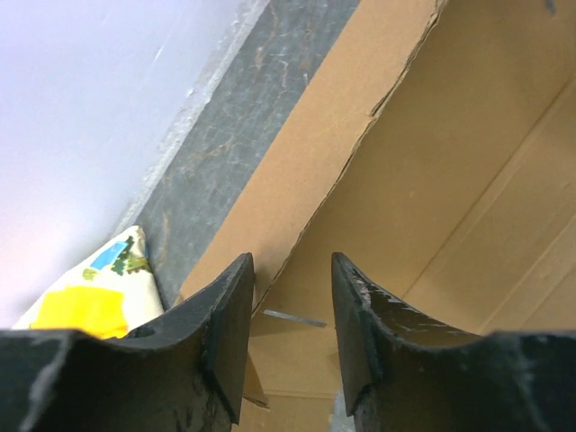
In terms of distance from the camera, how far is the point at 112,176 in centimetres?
52.3

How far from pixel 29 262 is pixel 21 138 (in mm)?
210

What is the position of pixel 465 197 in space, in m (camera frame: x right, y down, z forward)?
(0.130, -0.013, 0.264)

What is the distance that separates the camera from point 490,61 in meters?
0.20

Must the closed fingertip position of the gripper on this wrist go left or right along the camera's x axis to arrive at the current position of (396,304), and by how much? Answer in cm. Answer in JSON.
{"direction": "right", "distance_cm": 2.9}

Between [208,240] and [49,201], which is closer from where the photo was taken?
[208,240]

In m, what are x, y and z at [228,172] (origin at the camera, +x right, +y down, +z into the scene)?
(-0.086, -0.057, 0.463)

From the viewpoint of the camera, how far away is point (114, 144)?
495mm

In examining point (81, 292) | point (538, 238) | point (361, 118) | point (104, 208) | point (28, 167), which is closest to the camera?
point (361, 118)

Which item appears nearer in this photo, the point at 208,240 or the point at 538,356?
the point at 538,356

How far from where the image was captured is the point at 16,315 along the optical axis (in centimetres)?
58.2

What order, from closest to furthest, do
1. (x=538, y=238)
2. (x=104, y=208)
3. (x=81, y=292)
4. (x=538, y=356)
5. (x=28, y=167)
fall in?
(x=538, y=356) → (x=538, y=238) → (x=28, y=167) → (x=81, y=292) → (x=104, y=208)

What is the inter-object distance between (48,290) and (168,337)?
615 mm

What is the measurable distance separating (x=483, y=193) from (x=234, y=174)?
29.1 cm

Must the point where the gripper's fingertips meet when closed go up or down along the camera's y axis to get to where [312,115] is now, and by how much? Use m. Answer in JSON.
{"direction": "up", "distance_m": 0.063}

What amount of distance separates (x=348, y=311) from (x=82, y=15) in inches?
18.36

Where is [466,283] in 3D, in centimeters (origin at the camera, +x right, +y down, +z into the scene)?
(13.1, 5.2, 26.5)

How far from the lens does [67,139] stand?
0.46 meters

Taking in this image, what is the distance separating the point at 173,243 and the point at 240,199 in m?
0.36

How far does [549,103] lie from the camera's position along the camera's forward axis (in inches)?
10.11

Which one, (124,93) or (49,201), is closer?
(124,93)

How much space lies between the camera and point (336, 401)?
0.30m

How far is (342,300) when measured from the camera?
0.360 feet

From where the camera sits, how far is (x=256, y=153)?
1.438ft

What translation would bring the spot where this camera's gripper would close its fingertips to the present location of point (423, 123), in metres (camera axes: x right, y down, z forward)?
(0.078, -0.073, 0.055)

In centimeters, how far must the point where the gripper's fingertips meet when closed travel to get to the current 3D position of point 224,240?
4.2

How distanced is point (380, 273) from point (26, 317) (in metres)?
0.59
